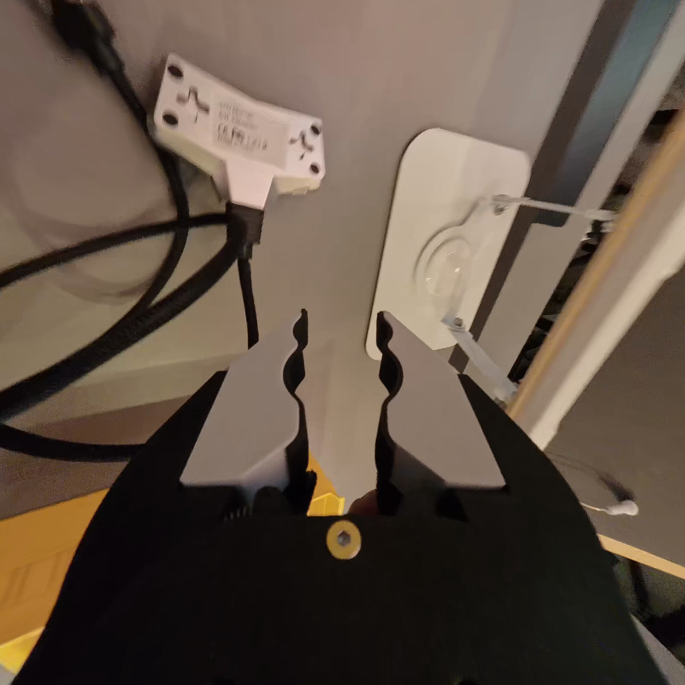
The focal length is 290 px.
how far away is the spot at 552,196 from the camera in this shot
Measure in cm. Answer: 34.5 cm
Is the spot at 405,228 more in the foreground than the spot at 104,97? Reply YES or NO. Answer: NO
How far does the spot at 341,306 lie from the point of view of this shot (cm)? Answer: 28.6 cm
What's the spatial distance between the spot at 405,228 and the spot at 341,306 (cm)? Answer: 9.5 cm
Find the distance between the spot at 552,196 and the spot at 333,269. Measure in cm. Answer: 29.4 cm
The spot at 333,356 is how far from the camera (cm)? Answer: 31.6 cm
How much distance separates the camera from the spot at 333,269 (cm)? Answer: 26.2 cm
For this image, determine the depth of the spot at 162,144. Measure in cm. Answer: 15.2 cm
